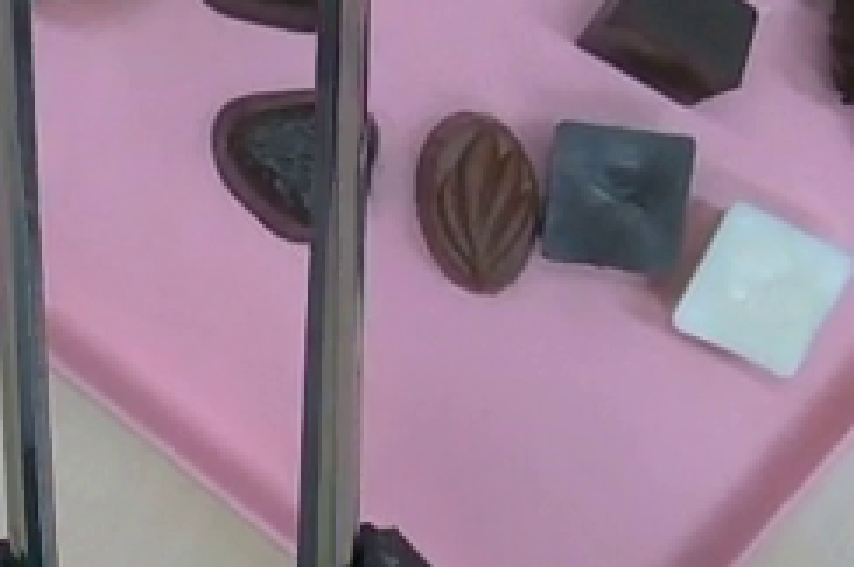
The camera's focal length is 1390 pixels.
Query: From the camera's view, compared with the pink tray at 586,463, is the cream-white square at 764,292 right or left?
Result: right
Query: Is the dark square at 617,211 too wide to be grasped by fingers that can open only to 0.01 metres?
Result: yes
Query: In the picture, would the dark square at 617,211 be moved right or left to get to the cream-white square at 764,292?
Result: right
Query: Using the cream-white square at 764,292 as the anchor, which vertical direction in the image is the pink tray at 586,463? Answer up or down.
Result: down
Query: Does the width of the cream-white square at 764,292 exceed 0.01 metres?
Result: yes
